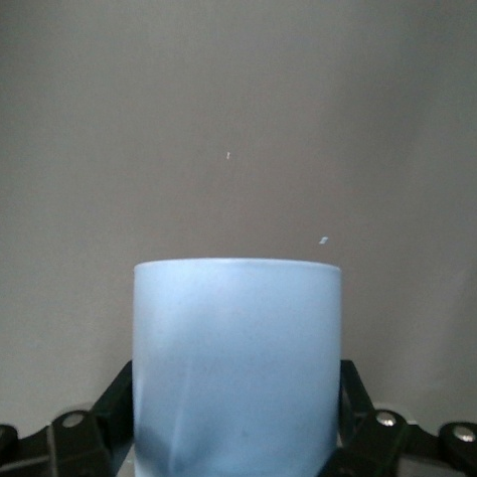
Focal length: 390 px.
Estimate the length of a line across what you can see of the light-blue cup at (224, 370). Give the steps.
Physical span ≈ 6.3 cm
Endpoints: (133, 370), (338, 370)
Span in the image = 338 − 133 = 205 px
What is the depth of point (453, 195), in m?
0.50
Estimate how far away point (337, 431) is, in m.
0.13
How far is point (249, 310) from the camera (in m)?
0.10
